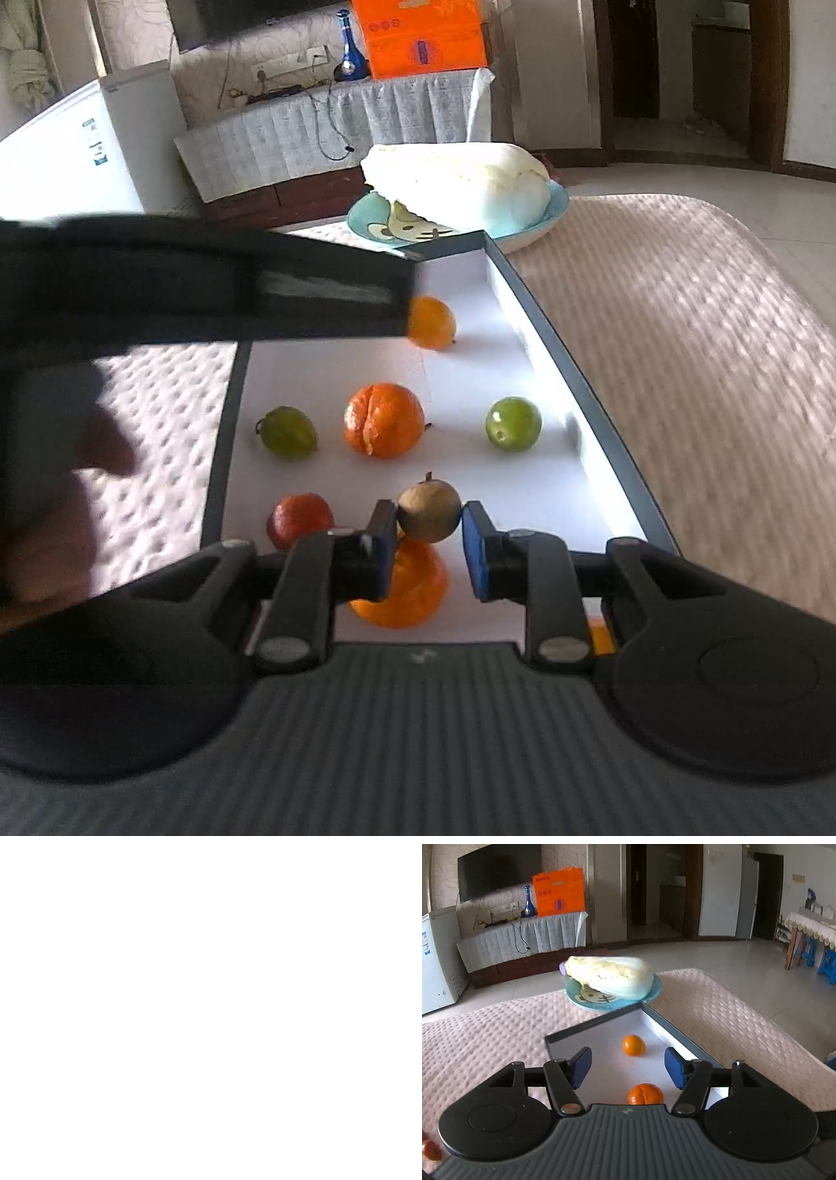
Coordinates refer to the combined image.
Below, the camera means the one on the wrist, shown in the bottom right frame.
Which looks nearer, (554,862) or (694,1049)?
(694,1049)

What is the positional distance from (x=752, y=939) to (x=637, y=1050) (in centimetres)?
372.0

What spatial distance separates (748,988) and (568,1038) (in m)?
1.707

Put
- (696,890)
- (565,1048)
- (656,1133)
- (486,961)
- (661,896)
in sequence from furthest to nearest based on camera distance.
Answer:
(661,896) → (696,890) → (486,961) → (565,1048) → (656,1133)

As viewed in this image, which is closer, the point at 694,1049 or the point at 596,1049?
the point at 694,1049

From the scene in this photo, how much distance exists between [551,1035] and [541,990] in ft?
4.120

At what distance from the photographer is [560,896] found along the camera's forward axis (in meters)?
1.293

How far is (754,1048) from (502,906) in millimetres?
2168

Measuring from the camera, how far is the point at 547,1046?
252 millimetres

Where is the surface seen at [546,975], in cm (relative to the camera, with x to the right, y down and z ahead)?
(-70.6, -26.4, 155.7)

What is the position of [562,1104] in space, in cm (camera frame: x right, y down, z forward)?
(-2.4, 3.6, 6.1)

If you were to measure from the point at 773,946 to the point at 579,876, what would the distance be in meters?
3.443

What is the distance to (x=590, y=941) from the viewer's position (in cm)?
193.5

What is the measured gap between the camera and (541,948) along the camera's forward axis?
4.824ft

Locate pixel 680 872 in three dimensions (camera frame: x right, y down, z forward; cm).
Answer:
(92.0, -237.2, 275.8)

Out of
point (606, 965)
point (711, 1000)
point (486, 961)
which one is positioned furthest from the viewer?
point (486, 961)

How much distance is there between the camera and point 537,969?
1540 mm

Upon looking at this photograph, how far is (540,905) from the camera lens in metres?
1.293

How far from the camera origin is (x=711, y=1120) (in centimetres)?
5.0

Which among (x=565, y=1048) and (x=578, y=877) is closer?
(x=565, y=1048)

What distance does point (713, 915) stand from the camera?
2.253 meters

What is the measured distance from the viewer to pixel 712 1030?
1.077ft

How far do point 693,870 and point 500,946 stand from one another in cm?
233.3
